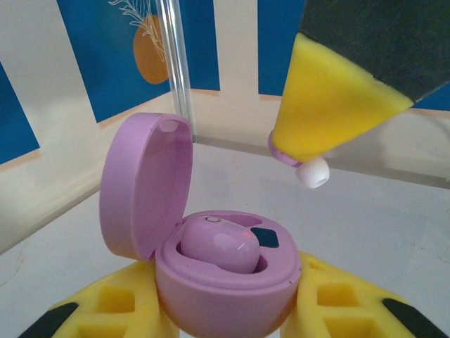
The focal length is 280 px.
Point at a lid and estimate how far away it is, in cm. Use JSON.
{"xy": [145, 179], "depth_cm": 8.3}
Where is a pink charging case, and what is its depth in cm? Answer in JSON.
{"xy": [209, 301], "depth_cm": 5.8}
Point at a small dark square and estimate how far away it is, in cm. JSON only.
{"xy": [268, 239], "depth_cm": 8.2}
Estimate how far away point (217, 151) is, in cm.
71.4
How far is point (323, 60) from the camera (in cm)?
7.2
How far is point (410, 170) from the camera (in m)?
0.593
